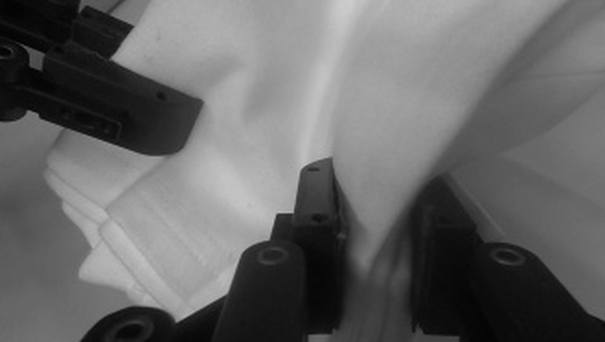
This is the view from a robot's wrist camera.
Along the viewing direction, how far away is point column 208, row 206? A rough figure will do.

~10 cm.

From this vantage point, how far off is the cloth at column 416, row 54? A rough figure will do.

~8 cm.

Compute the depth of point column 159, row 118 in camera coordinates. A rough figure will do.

~10 cm.

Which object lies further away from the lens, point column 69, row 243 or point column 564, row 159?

Point column 69, row 243.

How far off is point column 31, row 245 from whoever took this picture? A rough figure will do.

~25 cm.

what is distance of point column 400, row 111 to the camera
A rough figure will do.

~8 cm.

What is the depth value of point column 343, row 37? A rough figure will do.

~10 cm.

